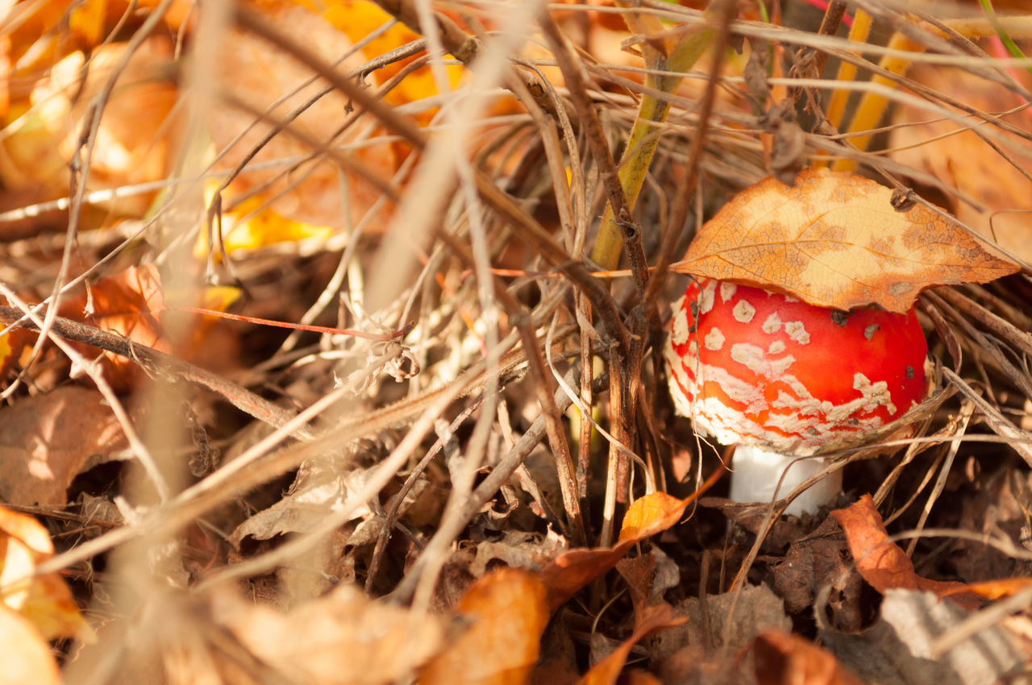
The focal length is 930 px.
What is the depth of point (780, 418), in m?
0.20
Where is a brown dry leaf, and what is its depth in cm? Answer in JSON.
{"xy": [836, 242], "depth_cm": 18.0}
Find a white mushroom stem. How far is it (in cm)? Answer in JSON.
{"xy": [767, 477], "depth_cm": 22.8}
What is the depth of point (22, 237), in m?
0.28
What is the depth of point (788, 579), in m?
0.19
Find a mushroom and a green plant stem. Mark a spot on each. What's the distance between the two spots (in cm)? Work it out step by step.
Mushroom: pixel (788, 382), depth ≈ 19.2 cm
Green plant stem: pixel (647, 134), depth ≈ 18.0 cm
Gap across the image ≈ 5.8 cm
Depth gap = 19.2 - 18.0 = 1.2 cm
Total distance = √(gap across the image² + depth gap²) = √(5.8² + 1.2²) = 5.9 cm
